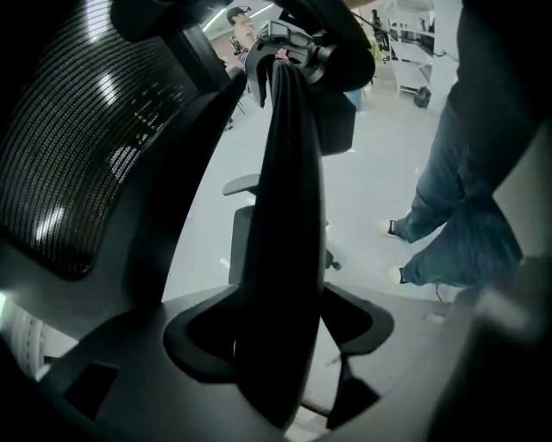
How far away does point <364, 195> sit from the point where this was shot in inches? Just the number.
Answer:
39.0
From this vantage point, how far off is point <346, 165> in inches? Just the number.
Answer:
45.3
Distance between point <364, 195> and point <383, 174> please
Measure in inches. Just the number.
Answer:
11.8
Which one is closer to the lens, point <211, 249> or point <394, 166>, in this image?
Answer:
point <394, 166>
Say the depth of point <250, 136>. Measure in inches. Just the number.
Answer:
81.1
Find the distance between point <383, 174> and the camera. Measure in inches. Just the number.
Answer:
38.0
